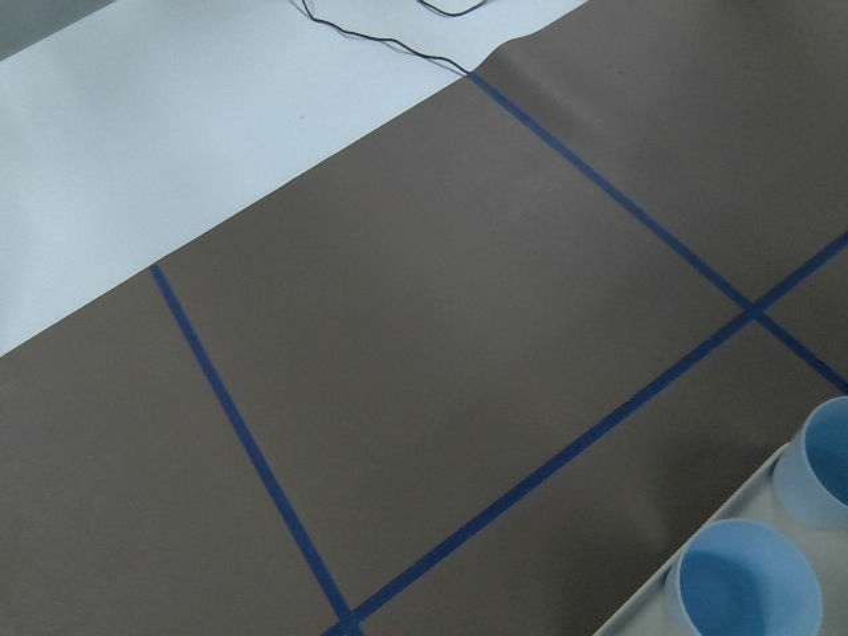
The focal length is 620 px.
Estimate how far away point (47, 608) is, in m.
0.392
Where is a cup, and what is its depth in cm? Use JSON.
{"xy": [740, 579], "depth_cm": 36.9}
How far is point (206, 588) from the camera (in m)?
0.392
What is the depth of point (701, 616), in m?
0.364
